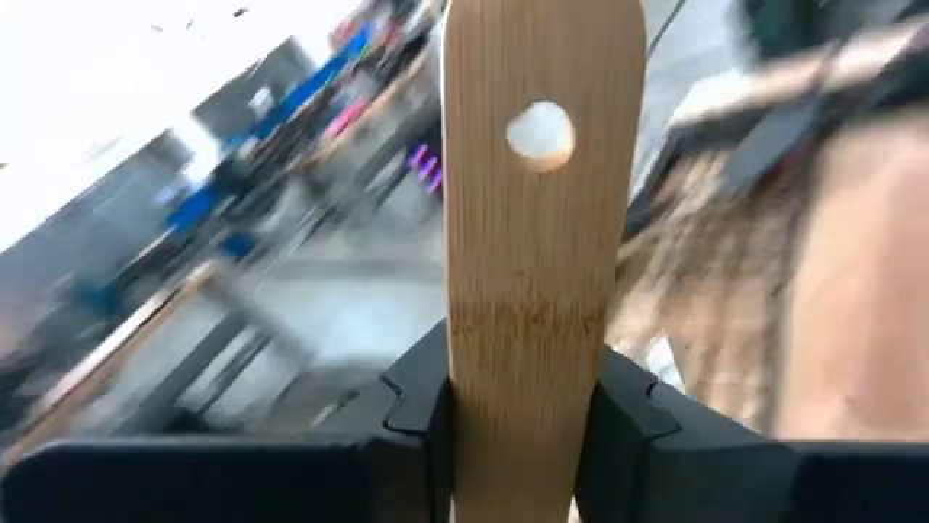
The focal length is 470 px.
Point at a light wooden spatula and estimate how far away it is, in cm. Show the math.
Position in the image: (537, 175)
Endpoints: (447, 261), (613, 261)
Apparent span = 613 − 447 = 166 px
Physical span ≈ 2.3 cm
Distance = focal length × physical span / apparent span = 470 × 2.3 / 166 = 6.5 cm
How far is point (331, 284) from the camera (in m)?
3.767
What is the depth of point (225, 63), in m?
3.293
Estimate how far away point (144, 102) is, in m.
3.109
